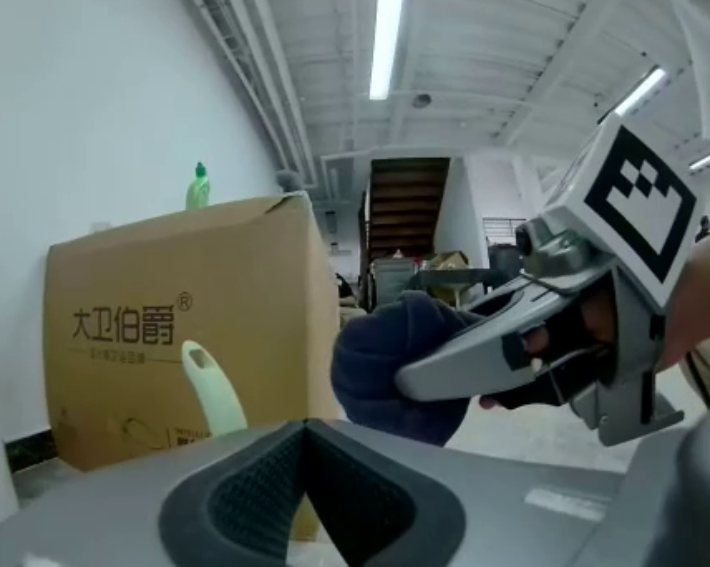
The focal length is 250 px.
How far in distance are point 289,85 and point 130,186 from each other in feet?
5.906

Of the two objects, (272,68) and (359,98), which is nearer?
(272,68)

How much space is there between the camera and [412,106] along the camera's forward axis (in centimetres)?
259.4

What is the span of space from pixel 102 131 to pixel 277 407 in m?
1.116

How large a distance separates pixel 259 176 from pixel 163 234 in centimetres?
231.6

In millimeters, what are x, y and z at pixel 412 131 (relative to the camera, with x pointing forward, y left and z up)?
(3135, -823, 2026)

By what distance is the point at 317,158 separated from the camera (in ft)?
10.882

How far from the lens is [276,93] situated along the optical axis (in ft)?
6.329

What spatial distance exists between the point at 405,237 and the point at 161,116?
4.261m

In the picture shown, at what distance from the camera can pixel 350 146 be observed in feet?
10.687

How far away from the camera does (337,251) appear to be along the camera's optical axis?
16.210 feet

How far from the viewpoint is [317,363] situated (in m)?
0.422

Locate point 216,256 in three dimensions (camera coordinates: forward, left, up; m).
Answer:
(0.388, 0.237, 0.050)

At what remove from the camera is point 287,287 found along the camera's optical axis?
39.3cm

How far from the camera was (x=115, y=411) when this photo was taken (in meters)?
0.339

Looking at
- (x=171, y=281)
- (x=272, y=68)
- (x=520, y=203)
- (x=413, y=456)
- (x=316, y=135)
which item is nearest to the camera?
(x=413, y=456)

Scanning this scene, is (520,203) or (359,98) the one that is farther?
(520,203)

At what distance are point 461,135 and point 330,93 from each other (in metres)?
1.869

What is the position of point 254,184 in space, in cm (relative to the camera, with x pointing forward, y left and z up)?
(224.5, 95.8, 99.3)

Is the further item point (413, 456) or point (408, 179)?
point (408, 179)

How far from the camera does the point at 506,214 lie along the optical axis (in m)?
3.450

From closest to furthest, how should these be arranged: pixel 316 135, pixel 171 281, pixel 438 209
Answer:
pixel 171 281, pixel 316 135, pixel 438 209

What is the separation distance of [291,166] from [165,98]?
240.3 cm
